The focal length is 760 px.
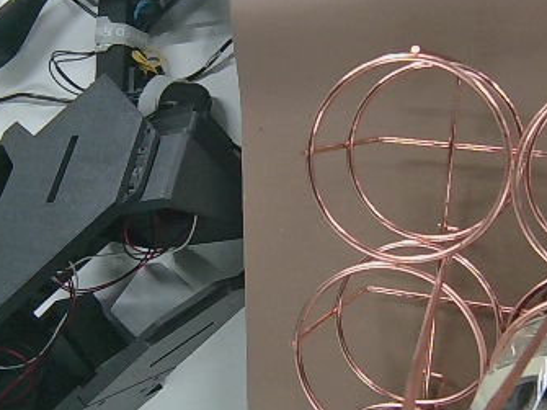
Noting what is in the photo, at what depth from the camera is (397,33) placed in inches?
17.46

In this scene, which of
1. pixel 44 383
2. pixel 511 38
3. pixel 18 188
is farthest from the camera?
pixel 44 383

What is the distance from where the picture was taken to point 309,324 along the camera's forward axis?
18.25 inches

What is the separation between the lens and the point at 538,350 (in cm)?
29.4

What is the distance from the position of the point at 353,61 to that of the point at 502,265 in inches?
5.81

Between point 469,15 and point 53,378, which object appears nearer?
point 469,15

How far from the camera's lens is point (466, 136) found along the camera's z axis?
1.410ft

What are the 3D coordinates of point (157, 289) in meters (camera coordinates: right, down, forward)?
(-0.092, 0.068, 0.610)

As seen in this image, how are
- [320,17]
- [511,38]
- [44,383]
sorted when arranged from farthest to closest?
[44,383]
[320,17]
[511,38]

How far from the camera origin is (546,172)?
0.41 metres

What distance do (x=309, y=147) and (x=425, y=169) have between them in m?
0.07

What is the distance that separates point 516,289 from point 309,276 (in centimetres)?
12.3

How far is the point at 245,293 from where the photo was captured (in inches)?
18.92

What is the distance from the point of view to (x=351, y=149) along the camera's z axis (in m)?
0.45

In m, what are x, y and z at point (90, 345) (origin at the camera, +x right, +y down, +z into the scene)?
(-0.142, 0.109, 0.594)

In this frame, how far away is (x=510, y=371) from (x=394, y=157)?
0.594 feet

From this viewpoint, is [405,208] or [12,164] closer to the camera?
[405,208]

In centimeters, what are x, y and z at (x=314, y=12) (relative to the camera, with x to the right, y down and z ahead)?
(2.5, -11.5, 46.1)

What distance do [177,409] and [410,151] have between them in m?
0.31

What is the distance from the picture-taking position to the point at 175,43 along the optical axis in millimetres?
614

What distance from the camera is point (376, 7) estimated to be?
44.8cm

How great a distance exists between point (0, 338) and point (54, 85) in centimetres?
22.6

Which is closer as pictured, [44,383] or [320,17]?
[320,17]
